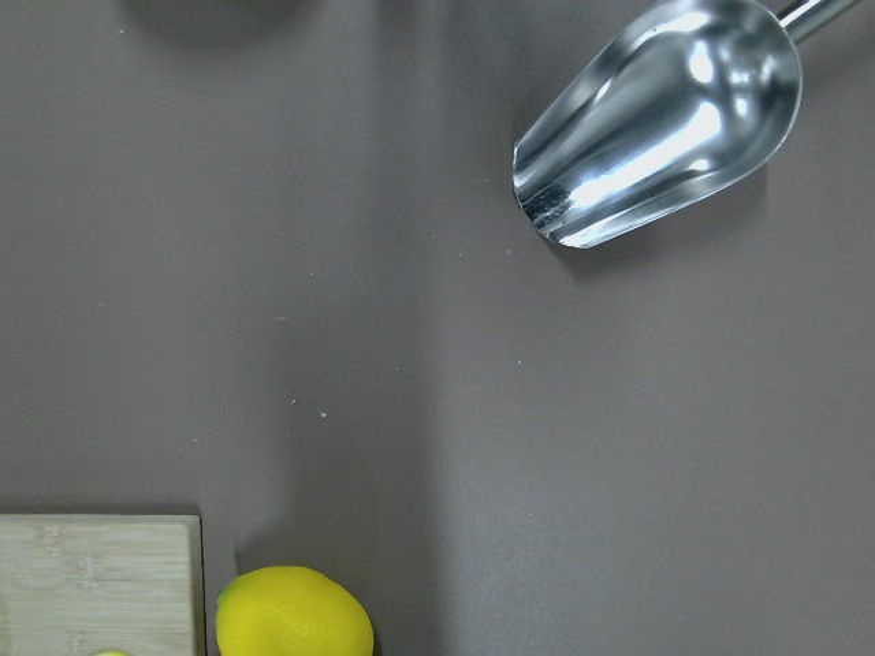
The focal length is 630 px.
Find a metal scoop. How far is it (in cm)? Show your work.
Position in the image: (685, 105)
Endpoints: (618, 37), (752, 171)
Size in the image = √((752 − 618)² + (171 − 37)²) = 190 px
True size ≈ 9.7 cm
Depth = focal length × true size / size in the image = 630 × 9.7 / 190 = 32.2 cm
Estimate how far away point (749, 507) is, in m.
0.350
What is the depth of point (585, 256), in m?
0.357
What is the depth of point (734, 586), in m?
0.351
